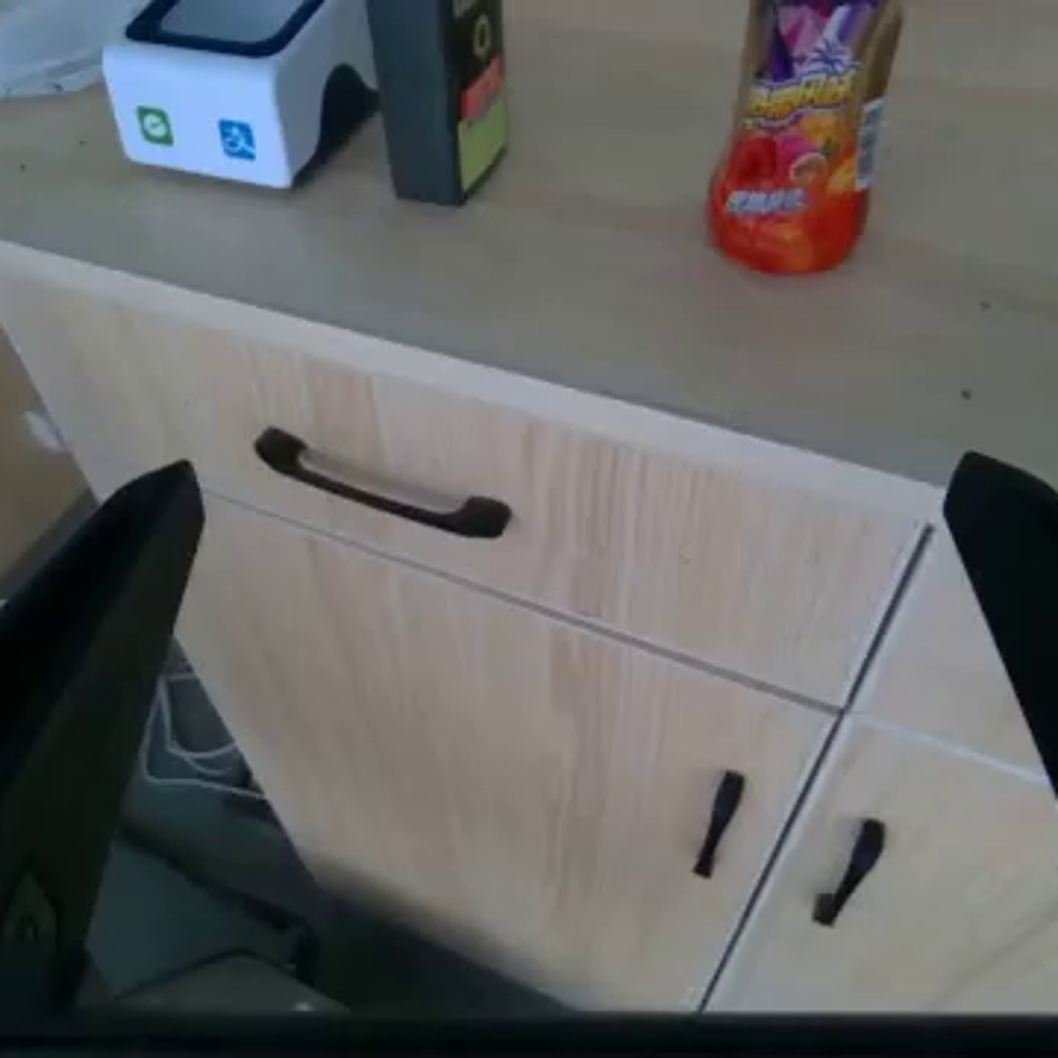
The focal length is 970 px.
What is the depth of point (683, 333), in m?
0.382
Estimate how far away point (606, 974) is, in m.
0.995
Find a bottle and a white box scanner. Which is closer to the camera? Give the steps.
Bottle: at (792, 186), depth ~ 35.8 cm
White box scanner: at (242, 74), depth ~ 41.6 cm
Compare the depths: 35.8 < 41.6
Closer to the camera: bottle
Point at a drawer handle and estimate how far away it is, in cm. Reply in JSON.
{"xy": [477, 518], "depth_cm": 42.1}
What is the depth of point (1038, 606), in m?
0.104
